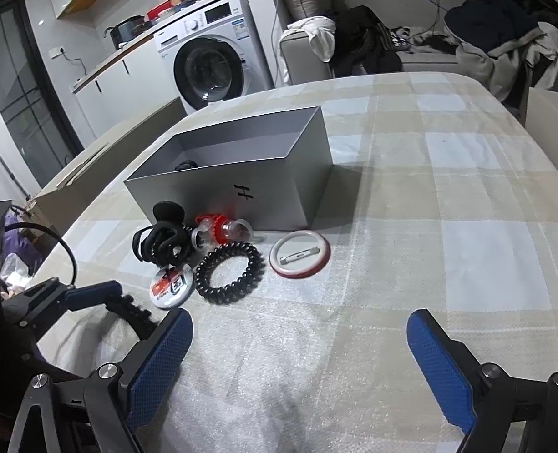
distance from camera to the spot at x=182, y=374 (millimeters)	150
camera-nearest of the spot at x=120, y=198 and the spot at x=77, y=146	spot at x=120, y=198
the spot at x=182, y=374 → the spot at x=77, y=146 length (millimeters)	2637
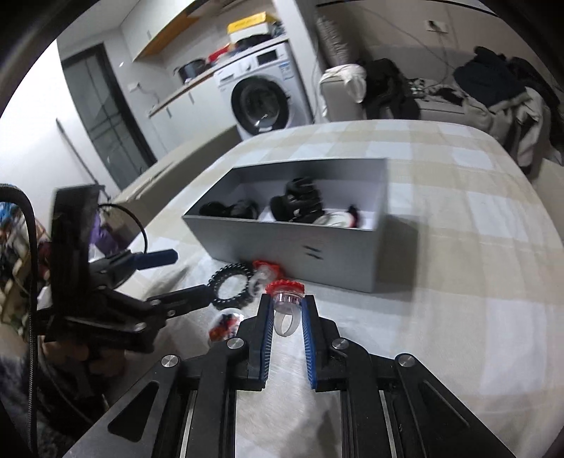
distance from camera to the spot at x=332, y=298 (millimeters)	164
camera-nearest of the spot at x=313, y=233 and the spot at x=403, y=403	spot at x=403, y=403
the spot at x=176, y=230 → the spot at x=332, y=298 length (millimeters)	283
